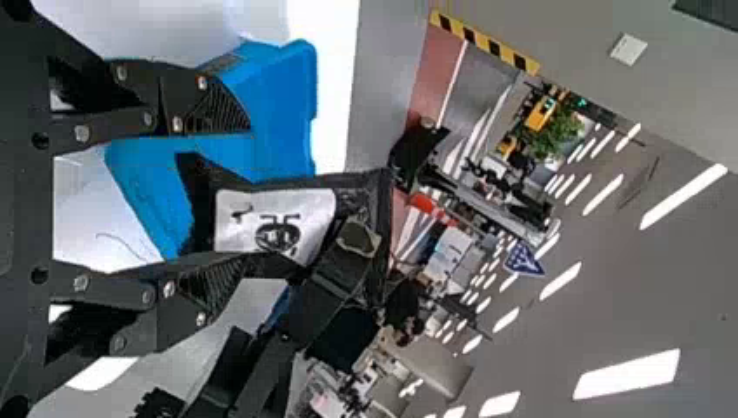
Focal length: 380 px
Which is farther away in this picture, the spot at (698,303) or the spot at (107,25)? My answer is the spot at (698,303).
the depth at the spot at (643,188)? Estimated at 5.08 metres.
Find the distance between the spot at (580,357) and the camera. About 3.84 metres from the camera.
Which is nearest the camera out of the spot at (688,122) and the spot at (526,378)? Pretty sure it's the spot at (688,122).
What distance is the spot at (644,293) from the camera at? 3.53 metres from the camera.
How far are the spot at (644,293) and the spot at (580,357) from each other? ~0.91 metres
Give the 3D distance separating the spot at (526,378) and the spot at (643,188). Looks like 3.00 metres.
